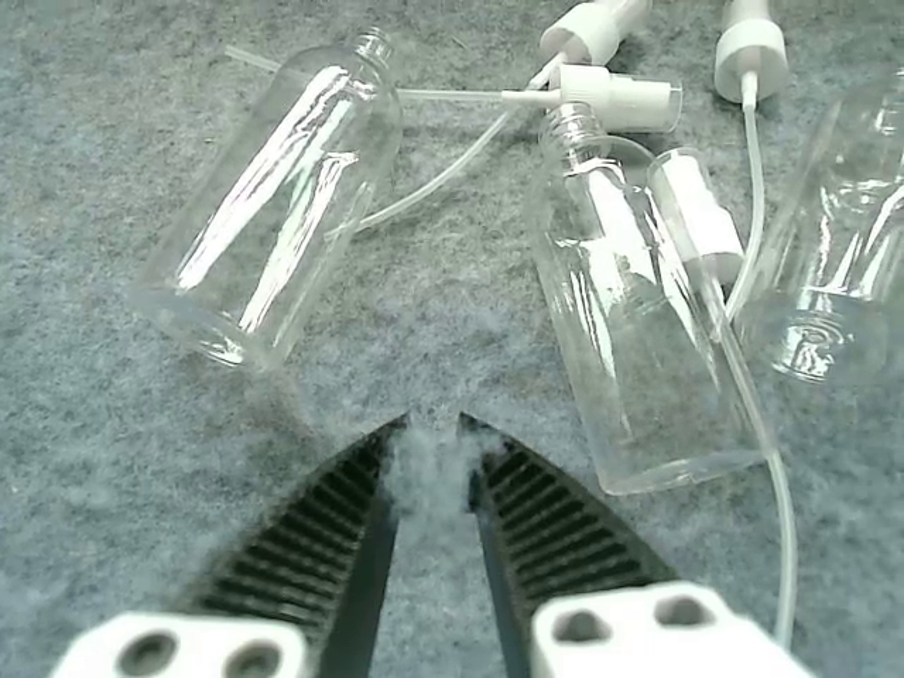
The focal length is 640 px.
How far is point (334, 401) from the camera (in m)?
0.178
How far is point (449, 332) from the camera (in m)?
0.188
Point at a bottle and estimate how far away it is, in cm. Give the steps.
Pixel: (230, 283)
Endpoints: (223, 152), (353, 229)
Size in the image = √((353 - 223)² + (229 - 152)²) = 151 px
True size ≈ 3.9 cm
Distance from the camera = focal length × true size / size in the image = 640 × 3.9 / 151 = 16.5 cm
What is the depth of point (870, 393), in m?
0.185
